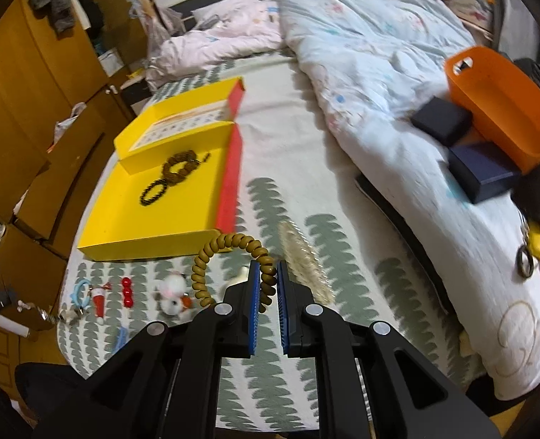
Operator: Depth check: which is nearer the camera, the surface at (382, 308) or the surface at (329, 179)?
Robot: The surface at (382, 308)
Operator: What's the depth of the surface at (264, 194) in this frame? No need to be exact. Write numbers in words.
Robot: Three hundred forty-nine millimetres
Operator: Estimate the true distance between the surface at (382, 308) and the surface at (264, 194). No need to be exact. Write numbers in words.
Robot: Two hundred forty-one millimetres
Operator: Would you say the surface at (378, 196) or the surface at (388, 176) is farther from the camera?
Robot: The surface at (378, 196)
Operator: Which is more close to camera, the surface at (223, 81) or the surface at (98, 250)?
Robot: The surface at (98, 250)
Operator: Please give distance of the surface at (388, 176) from the surface at (98, 250). No need to be exact. Write numbers in words.
Robot: Four hundred eighty-four millimetres
Operator: Work out how far the surface at (223, 81) is from the surface at (329, 179). No need to be exact. Write numbers in words.
Robot: Four hundred sixty-six millimetres
